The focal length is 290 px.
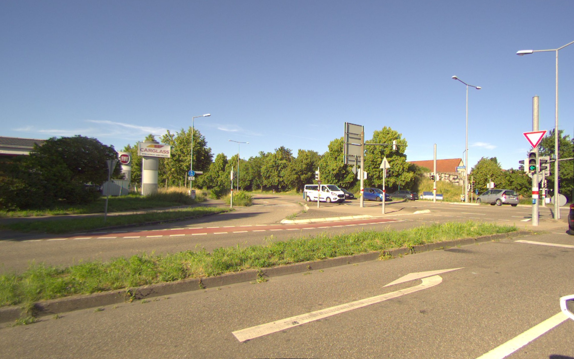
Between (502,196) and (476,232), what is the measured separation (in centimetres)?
2326

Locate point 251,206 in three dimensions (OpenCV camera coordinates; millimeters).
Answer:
(-3146, 1973, 24701)

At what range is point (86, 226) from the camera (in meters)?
11.7

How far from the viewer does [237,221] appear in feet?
45.3

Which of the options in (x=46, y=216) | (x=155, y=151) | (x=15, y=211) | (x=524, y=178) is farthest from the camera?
(x=524, y=178)

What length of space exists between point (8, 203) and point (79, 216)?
4.34 m

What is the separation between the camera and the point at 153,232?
1056cm

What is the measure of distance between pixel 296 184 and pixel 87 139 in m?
60.6

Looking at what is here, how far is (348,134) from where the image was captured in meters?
25.1

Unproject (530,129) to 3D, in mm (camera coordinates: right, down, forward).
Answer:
(10814, -2241, 13171)

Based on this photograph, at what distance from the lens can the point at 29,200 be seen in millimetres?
15425

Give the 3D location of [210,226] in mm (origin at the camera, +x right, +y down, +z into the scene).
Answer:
(-3237, 1758, 12145)

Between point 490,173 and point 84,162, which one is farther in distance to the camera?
point 490,173

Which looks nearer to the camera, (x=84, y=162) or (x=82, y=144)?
(x=84, y=162)

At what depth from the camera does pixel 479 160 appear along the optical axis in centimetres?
5156

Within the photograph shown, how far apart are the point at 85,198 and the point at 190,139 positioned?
54.7 ft

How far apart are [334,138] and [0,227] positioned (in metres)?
57.5

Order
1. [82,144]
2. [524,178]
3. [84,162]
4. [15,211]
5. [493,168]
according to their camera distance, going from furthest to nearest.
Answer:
[524,178], [493,168], [82,144], [84,162], [15,211]

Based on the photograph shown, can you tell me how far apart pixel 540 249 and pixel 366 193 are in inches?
1118

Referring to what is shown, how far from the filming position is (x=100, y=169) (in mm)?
20077

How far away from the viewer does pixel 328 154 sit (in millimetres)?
63482

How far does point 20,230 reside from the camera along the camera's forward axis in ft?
35.5

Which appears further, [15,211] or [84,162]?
[84,162]
